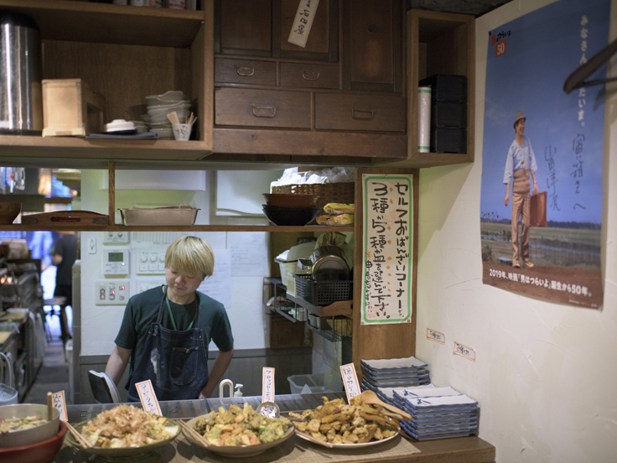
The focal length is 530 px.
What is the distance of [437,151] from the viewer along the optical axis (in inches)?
85.0

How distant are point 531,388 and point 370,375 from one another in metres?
0.75

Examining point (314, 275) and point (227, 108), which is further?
point (314, 275)

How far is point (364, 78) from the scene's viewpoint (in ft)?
6.90

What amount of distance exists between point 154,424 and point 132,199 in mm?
1549

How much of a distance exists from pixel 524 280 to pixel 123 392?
10.1 ft

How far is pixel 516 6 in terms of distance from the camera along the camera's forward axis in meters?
1.93

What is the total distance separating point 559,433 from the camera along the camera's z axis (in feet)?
5.67

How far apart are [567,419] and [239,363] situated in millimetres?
2873

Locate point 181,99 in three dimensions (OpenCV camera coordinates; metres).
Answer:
(-0.48, -0.50, 2.00)

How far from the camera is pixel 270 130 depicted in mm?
2003

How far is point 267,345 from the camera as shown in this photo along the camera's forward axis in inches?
166

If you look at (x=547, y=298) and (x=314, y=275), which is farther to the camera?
(x=314, y=275)

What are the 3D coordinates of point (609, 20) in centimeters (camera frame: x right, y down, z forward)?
(87, -61, 154)

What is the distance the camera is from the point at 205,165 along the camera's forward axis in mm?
2369

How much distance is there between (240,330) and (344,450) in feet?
7.58

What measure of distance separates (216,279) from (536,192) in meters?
2.79

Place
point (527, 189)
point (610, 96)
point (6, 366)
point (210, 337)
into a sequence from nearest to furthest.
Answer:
point (610, 96) < point (527, 189) < point (210, 337) < point (6, 366)

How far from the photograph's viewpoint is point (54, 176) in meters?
7.40

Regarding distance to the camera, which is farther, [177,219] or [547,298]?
[177,219]

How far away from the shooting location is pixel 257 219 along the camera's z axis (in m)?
3.90

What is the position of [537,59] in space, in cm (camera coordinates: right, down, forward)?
(79, -59, 182)

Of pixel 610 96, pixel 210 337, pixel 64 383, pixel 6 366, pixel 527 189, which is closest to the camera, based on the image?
pixel 610 96
